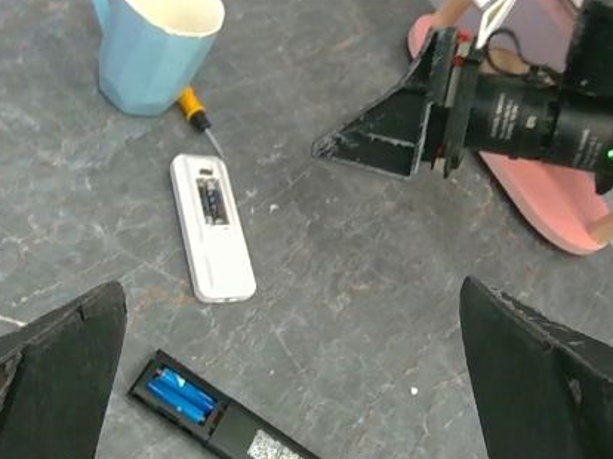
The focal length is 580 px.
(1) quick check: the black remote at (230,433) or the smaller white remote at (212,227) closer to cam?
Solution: The black remote.
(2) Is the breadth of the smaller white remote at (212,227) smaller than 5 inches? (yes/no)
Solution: Yes.
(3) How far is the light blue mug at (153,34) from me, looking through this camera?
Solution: 0.424 meters.
